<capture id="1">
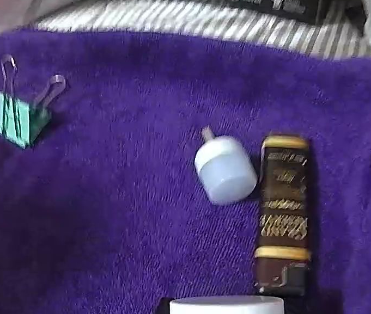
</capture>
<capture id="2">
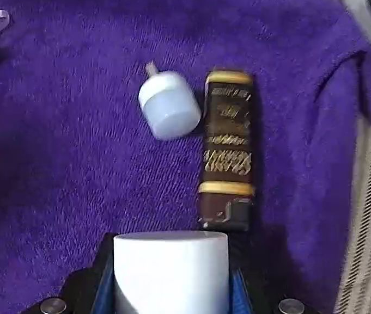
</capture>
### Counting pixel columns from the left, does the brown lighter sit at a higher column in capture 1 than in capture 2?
Yes.

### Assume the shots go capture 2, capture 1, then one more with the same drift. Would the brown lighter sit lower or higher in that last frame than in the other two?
Lower.

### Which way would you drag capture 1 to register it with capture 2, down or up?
Up.

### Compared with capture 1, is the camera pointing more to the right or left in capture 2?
Right.

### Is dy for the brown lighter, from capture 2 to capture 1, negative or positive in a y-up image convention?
Negative.

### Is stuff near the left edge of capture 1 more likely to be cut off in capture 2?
Yes.

